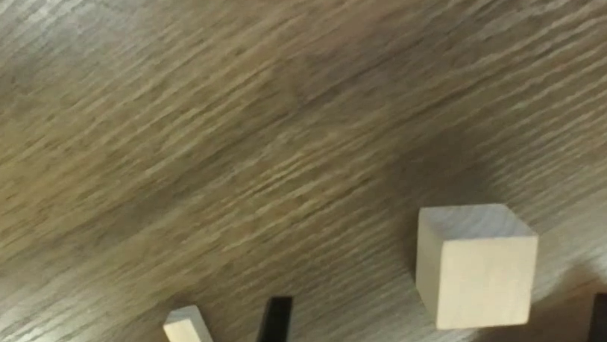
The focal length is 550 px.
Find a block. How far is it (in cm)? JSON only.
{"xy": [486, 282], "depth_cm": 16.3}
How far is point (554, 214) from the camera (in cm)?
18.8
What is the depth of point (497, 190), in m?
0.18
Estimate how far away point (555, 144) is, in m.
0.18
